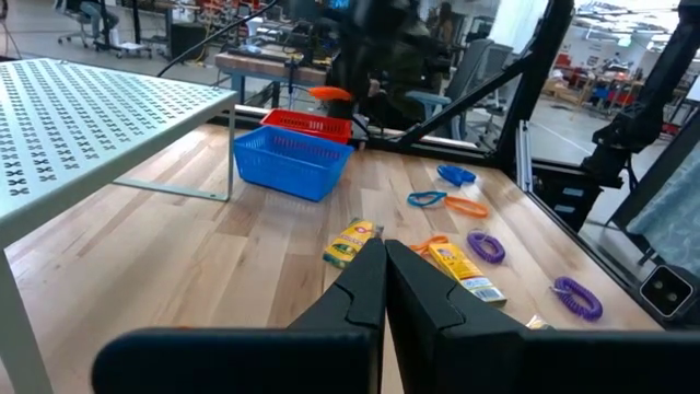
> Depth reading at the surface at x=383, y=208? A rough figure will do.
589 mm
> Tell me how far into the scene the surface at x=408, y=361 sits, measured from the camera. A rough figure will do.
80 mm
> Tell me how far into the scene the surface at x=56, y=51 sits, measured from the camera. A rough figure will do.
3246 mm
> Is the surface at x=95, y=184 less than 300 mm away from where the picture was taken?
yes
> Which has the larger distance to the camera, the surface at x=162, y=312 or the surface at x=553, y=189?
the surface at x=553, y=189
